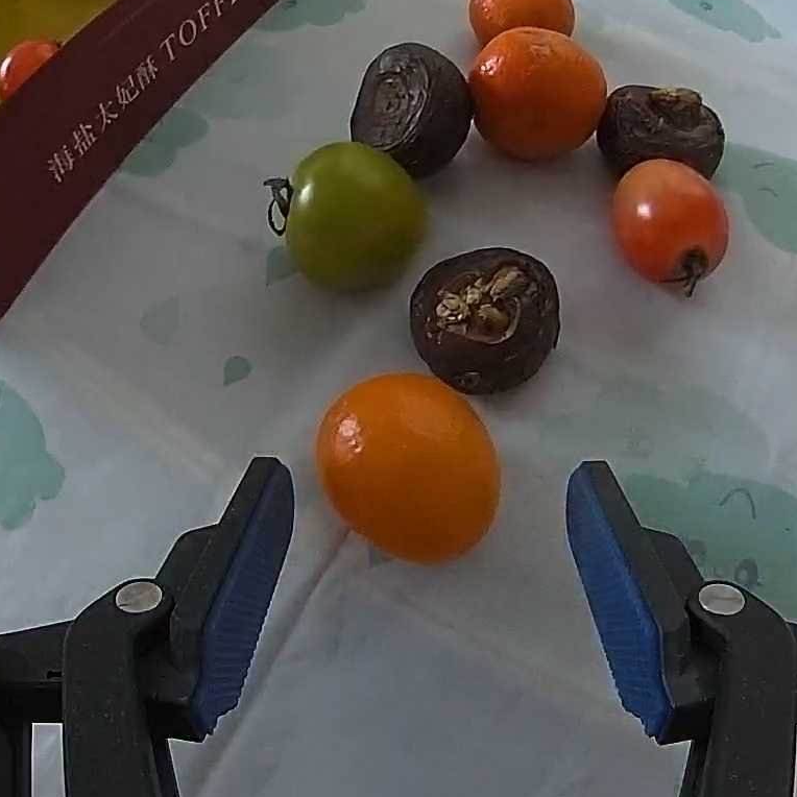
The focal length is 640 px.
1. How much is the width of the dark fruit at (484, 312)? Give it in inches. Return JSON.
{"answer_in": 1.3}
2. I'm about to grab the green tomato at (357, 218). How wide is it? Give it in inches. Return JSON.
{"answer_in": 1.4}
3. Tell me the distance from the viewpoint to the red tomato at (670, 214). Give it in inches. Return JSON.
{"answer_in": 5.8}
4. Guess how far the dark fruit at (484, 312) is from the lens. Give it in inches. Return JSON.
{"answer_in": 5.5}
